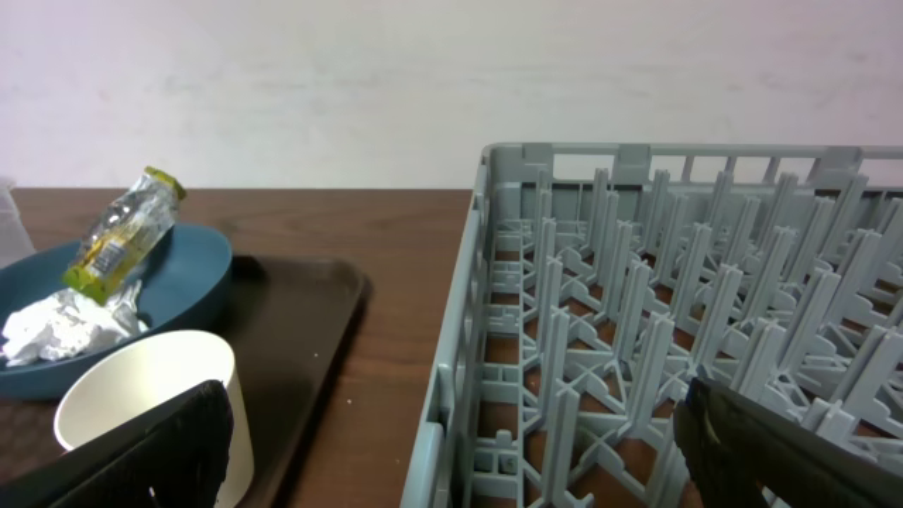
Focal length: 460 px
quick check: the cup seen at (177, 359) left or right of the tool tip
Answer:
The cup seen at (177, 359)? left.
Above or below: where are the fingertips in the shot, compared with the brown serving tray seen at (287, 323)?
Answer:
The fingertips appear below the brown serving tray seen at (287, 323) in the shot.
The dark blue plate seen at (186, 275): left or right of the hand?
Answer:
It's left for the dark blue plate seen at (186, 275).
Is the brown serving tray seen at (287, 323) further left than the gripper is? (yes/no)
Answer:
Yes
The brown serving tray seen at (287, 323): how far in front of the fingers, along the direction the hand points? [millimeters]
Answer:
Around 247 mm forward.
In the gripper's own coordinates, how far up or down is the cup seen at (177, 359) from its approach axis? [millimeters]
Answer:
In gripper coordinates, the vertical correction needed to align with the cup seen at (177, 359) is 81 mm down.
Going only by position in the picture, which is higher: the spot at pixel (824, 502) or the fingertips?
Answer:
The fingertips are higher in the picture.
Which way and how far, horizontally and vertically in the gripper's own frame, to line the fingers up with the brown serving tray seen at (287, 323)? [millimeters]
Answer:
To line the gripper up with the brown serving tray seen at (287, 323) in its own frame, it should move 135 mm left and 141 mm down.
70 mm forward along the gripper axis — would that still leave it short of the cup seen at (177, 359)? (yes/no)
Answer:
Yes
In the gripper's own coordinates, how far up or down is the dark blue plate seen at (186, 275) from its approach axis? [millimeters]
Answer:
The up/down offset of the dark blue plate seen at (186, 275) from the tool axis, in the gripper's frame, is 127 mm down.
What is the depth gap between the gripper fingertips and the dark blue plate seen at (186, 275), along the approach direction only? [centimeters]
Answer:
Still 30.5 cm.
